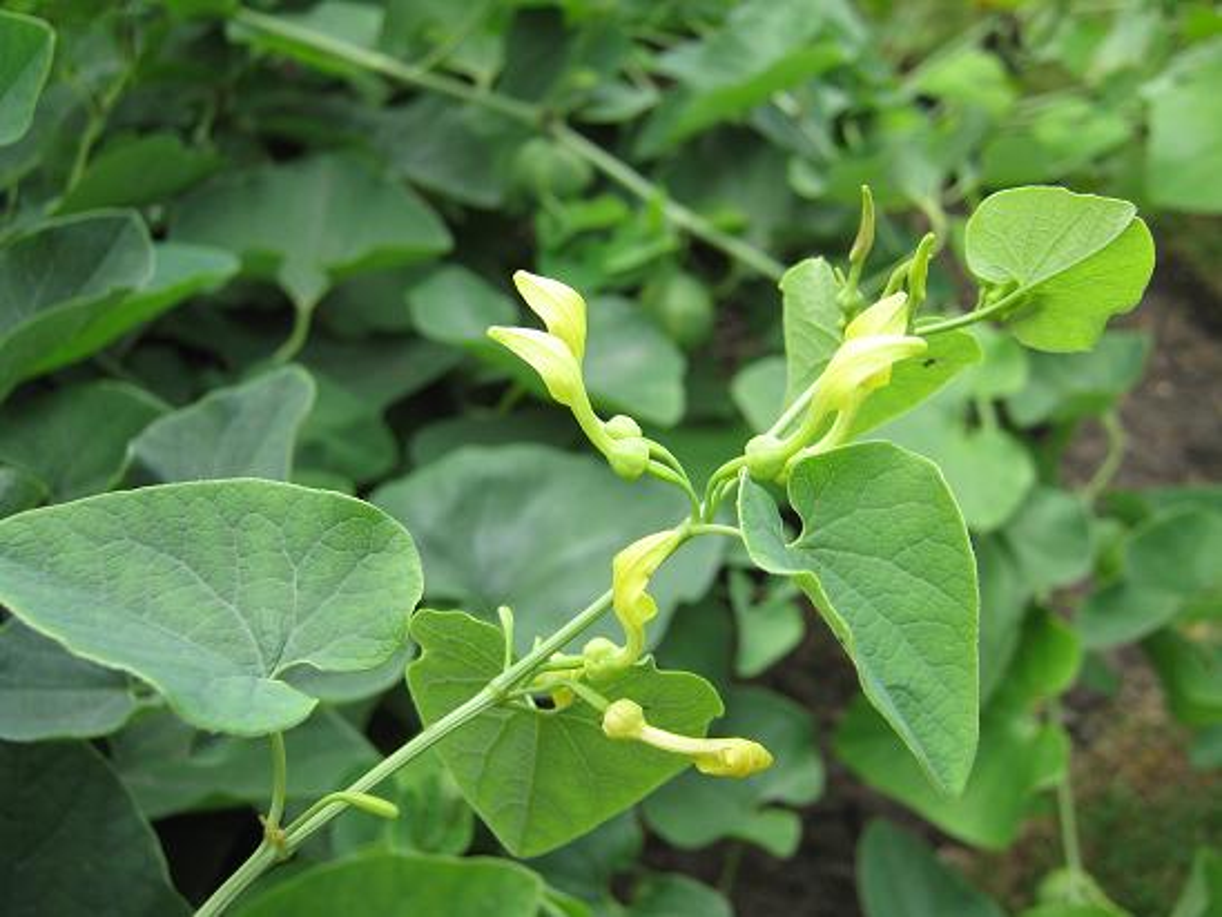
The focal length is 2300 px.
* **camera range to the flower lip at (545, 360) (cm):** 32.8
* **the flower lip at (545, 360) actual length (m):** 0.016
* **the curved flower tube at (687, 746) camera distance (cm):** 32.6
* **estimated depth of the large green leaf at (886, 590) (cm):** 33.3
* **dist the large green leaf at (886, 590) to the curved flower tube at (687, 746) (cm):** 3.7
